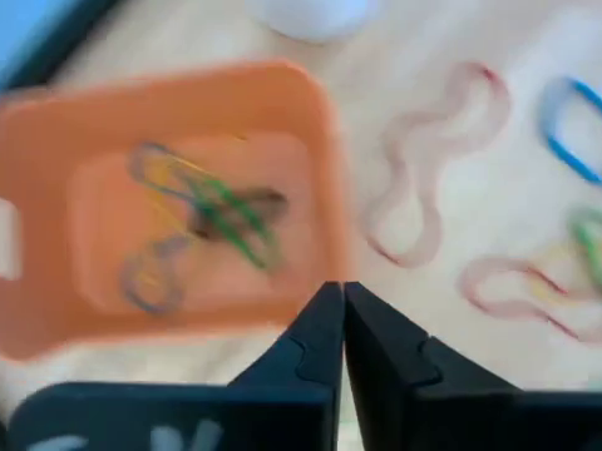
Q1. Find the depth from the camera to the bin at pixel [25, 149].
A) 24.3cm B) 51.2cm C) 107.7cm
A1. A

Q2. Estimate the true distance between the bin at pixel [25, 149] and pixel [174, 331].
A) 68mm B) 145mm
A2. B

